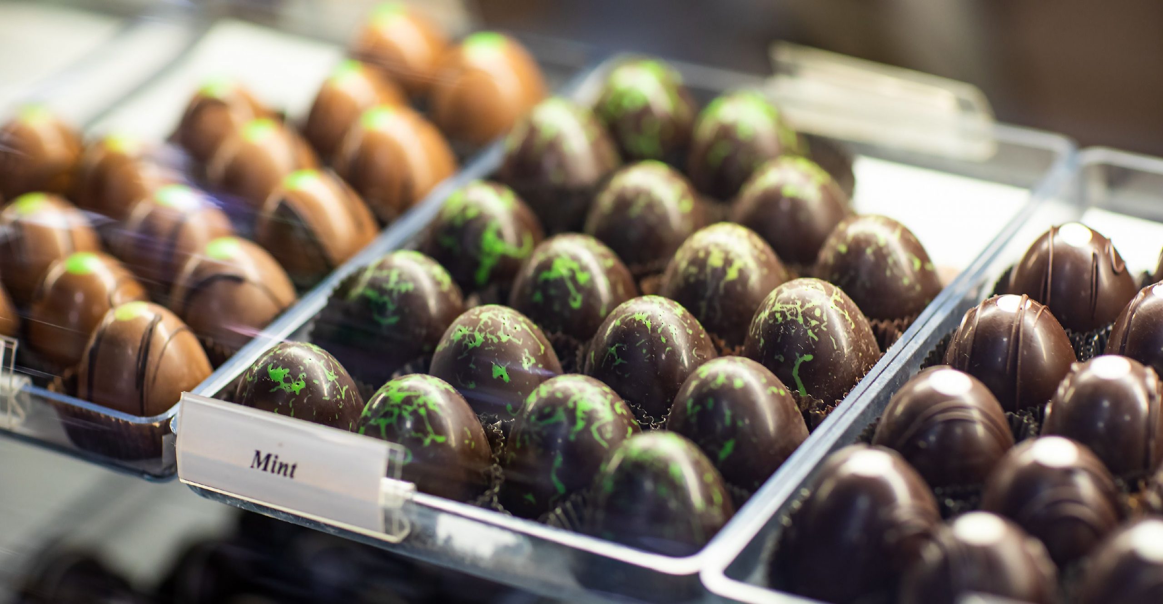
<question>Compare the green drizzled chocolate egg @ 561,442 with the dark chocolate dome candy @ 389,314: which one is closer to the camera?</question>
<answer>green drizzled chocolate egg</answer>
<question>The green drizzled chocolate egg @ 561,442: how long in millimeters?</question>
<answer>35</answer>
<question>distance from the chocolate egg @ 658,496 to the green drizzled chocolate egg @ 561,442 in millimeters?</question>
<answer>32</answer>
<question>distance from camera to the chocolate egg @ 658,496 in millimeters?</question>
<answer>352</answer>
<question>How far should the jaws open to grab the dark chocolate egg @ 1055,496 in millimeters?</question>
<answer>26</answer>
